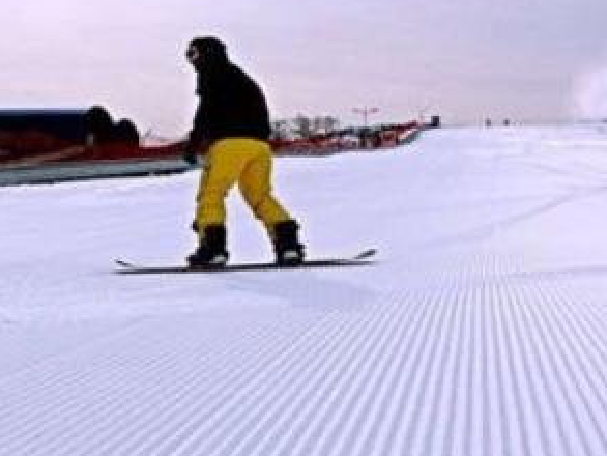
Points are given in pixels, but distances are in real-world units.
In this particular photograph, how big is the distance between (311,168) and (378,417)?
26621mm

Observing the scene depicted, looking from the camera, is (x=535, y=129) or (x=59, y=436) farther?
(x=535, y=129)

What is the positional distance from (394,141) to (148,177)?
3059 centimetres

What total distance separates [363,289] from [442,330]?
5.64 feet

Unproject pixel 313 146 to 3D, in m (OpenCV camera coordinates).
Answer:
(0.46, -3.93, 49.40)

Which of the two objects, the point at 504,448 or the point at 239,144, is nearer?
the point at 504,448

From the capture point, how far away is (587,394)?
159 inches

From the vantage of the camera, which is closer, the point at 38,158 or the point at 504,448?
the point at 504,448

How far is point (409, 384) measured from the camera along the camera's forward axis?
13.8 ft

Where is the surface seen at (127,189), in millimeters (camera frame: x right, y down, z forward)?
(-3923, -853, 22456)

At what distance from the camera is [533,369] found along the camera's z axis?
4.51m

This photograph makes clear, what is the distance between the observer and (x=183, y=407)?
3822mm

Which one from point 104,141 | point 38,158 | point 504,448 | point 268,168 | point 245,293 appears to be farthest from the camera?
point 104,141

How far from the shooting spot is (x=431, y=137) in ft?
205

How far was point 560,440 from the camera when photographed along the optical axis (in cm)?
340

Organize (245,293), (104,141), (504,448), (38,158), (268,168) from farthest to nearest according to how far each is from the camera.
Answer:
(104,141), (38,158), (268,168), (245,293), (504,448)

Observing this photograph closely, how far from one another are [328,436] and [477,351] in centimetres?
166

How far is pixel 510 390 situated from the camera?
411 cm

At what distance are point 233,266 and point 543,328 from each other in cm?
362

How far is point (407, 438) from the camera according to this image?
341 centimetres

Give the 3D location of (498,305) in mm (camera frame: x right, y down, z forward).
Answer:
(1190, 480, 6377)

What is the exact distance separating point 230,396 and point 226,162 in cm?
488

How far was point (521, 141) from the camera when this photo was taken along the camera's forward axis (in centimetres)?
4957
